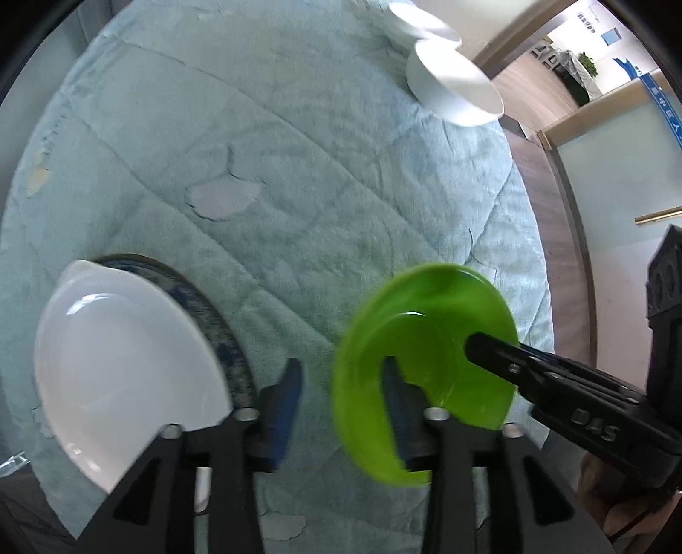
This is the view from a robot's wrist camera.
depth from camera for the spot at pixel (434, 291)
14.4cm
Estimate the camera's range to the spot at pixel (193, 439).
6.7cm
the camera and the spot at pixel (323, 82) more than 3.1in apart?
yep
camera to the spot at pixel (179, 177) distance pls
13.7cm
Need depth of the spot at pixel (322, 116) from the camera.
17.0cm
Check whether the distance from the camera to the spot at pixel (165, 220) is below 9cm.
nope
